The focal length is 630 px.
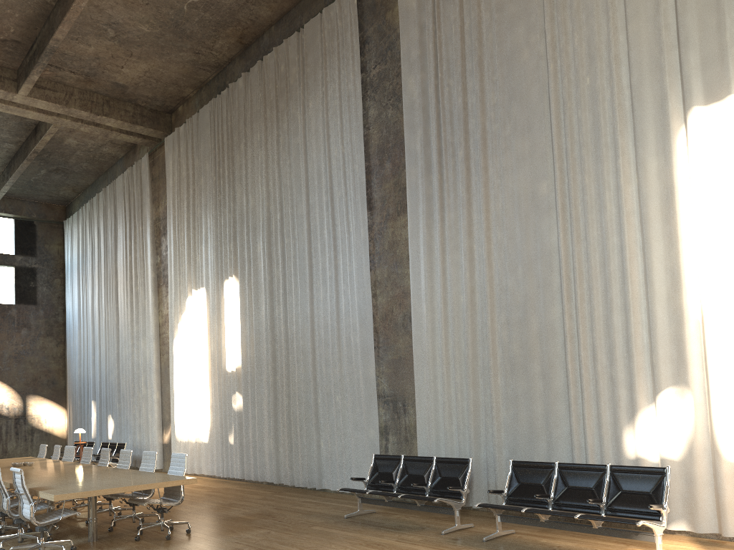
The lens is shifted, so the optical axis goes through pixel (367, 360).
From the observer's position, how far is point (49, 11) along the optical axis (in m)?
12.1

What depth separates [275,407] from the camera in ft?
40.4

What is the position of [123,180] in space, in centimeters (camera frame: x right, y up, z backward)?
(-716, 528, -1852)

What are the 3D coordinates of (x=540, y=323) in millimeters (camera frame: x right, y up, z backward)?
(2168, 461, -7890)

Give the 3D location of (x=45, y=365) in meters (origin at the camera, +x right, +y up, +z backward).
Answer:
(-11.61, -0.20, -22.75)

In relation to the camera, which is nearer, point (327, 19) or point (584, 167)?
point (584, 167)

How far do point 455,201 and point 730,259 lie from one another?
381 centimetres

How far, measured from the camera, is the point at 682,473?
6582mm

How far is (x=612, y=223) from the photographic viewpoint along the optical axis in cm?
718

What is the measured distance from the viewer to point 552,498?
6720 mm

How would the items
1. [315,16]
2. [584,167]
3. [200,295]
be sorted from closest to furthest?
[584,167], [315,16], [200,295]

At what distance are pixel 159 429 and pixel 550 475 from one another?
486 inches

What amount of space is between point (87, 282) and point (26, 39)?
9.11 meters

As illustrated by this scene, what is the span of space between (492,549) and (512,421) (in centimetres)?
214

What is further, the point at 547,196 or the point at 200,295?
the point at 200,295

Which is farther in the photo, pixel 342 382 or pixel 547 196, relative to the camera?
pixel 342 382

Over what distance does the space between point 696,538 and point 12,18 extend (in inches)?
573

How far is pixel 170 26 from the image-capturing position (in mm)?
12775

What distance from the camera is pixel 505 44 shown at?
8323mm

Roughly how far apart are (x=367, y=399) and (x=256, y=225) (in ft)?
16.1

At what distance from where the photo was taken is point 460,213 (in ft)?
29.3

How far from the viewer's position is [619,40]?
7.18 meters

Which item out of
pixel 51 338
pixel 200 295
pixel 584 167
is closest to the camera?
pixel 584 167
